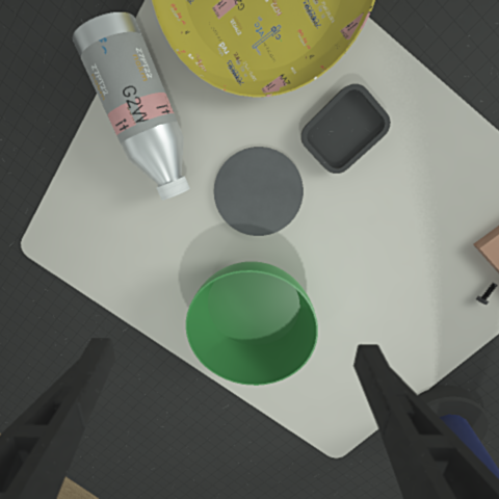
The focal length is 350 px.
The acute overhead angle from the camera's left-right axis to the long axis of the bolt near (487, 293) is 67 deg.
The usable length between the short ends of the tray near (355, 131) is 62 millimetres.
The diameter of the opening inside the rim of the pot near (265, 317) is 132 millimetres.
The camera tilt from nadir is 20 deg.
